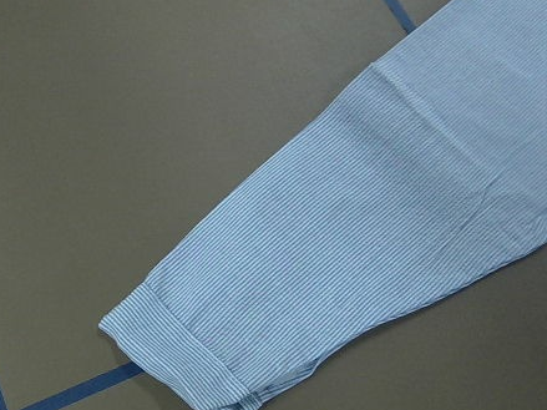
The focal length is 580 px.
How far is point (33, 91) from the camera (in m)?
0.449
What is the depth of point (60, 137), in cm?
43.7
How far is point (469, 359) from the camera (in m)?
0.385
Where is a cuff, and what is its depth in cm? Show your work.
Location: (142, 325)
Edge pixels: (162, 381), (200, 343)
Size in the image = √((200 - 162)² + (381 - 343)²) = 54 px
Physical size ≈ 3.5 cm
Depth = focal length × physical size / size in the image = 580 × 3.5 / 54 = 37.6 cm
